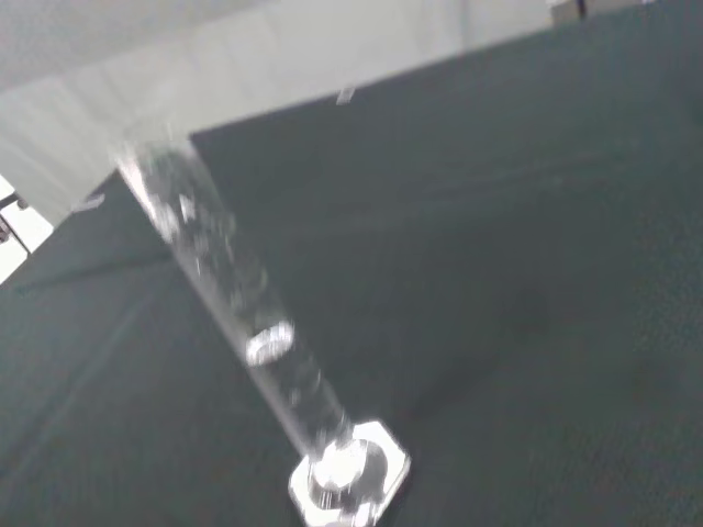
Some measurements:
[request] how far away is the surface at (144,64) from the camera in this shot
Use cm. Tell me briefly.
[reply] 186 centimetres or so.
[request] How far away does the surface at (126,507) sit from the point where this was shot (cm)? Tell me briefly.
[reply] Its depth is about 37 centimetres.
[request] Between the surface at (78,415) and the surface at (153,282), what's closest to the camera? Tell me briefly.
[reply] The surface at (78,415) sits closer.
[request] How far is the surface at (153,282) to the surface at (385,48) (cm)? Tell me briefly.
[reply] Straight line: 136 centimetres.
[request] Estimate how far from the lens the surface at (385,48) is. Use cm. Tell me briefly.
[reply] It's roughly 179 centimetres from the lens.
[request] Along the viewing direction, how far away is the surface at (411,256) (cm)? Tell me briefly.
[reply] Depth: 48 centimetres.
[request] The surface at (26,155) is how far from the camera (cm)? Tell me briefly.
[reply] Its depth is about 207 centimetres.
